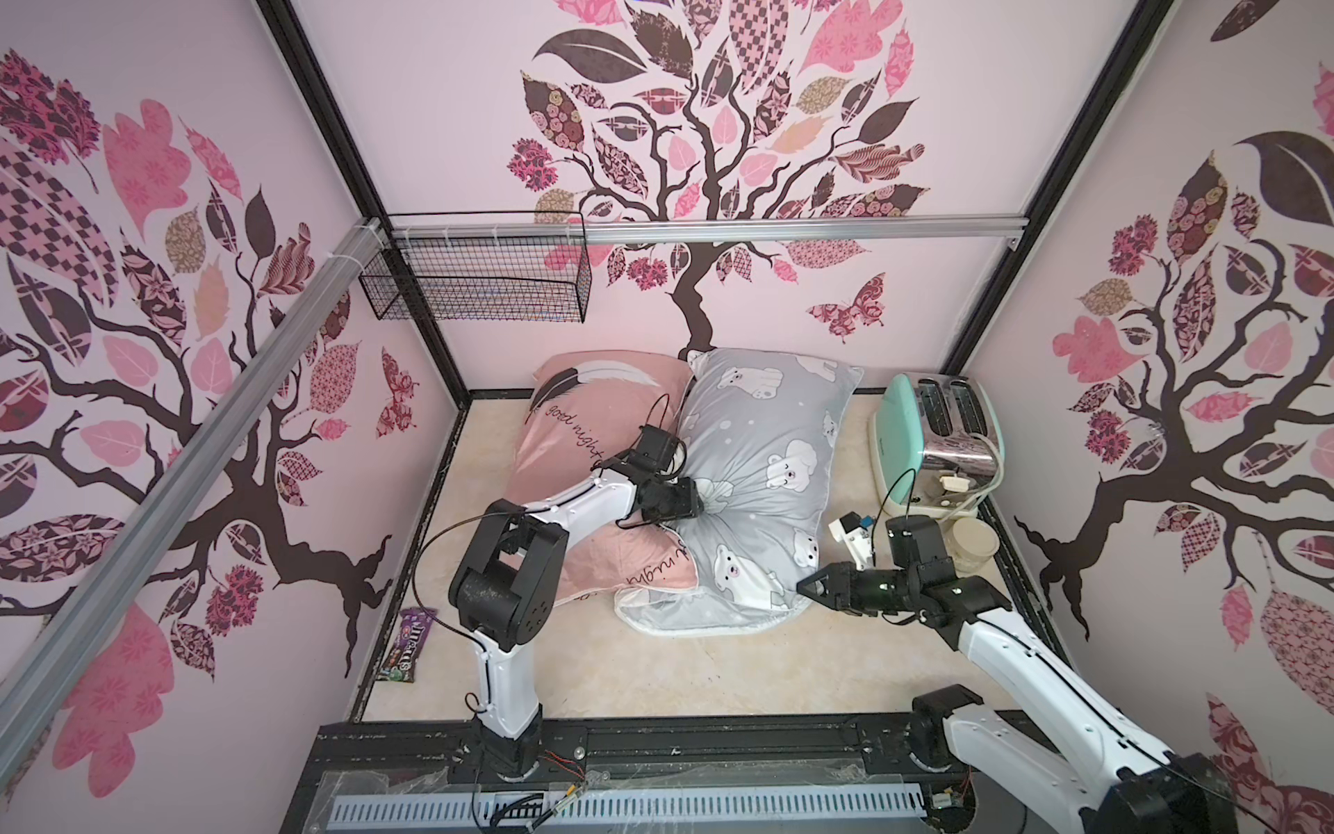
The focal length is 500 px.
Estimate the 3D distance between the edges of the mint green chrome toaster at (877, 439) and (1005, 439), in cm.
23.5
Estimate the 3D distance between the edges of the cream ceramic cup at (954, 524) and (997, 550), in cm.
8.0
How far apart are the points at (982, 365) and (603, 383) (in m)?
0.857
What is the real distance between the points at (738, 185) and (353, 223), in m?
0.679
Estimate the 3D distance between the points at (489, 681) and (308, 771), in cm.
43.0
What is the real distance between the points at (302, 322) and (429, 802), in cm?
70.4
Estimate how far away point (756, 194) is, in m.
0.923
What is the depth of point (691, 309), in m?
1.126
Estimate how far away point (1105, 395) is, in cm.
80.2
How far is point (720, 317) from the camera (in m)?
1.141
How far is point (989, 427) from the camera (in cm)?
92.0
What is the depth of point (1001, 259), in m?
1.014
